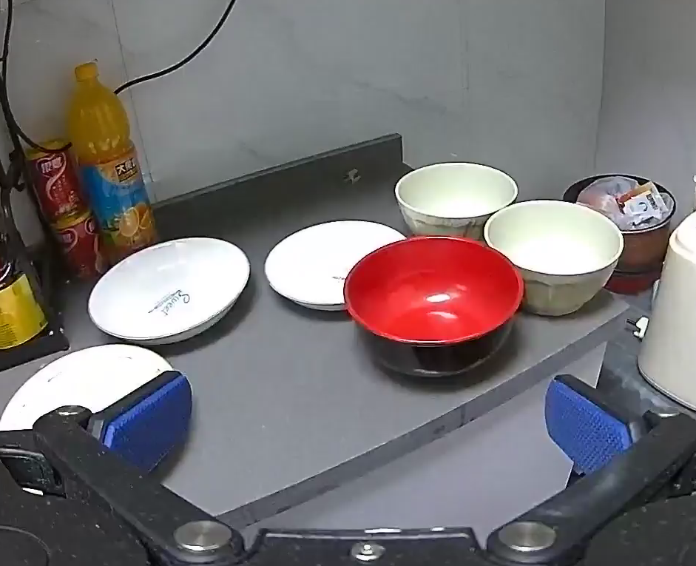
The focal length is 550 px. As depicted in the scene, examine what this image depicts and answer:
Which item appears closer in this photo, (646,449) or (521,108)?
(646,449)

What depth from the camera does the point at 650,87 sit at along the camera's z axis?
967 millimetres

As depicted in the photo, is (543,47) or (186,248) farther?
(543,47)

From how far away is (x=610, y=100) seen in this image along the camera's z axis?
1.08 m

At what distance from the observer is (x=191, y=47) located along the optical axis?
27.38 inches

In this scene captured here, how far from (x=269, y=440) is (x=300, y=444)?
29 millimetres

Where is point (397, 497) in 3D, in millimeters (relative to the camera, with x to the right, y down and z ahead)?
(48, 216, 522)

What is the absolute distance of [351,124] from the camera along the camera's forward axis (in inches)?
34.20

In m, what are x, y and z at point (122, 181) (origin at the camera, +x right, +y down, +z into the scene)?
(-0.292, -0.127, 0.658)

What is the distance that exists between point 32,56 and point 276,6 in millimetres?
355

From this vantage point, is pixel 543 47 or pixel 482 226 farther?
pixel 543 47

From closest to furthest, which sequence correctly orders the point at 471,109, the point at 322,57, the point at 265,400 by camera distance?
the point at 265,400 → the point at 322,57 → the point at 471,109

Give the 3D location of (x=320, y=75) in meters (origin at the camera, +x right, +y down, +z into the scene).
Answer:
(-0.044, -0.317, 0.802)

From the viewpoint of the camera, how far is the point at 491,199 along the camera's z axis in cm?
69.6

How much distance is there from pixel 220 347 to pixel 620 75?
998 mm

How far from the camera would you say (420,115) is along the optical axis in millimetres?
917

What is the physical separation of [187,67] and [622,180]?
32.82 inches

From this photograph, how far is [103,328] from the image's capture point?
1.850ft

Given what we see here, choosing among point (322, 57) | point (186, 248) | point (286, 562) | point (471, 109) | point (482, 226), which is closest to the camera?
point (286, 562)

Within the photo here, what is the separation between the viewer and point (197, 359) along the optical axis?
566 millimetres

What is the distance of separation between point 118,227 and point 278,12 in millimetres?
380

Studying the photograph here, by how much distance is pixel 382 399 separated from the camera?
1.641 ft

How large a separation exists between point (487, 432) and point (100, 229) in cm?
55.0
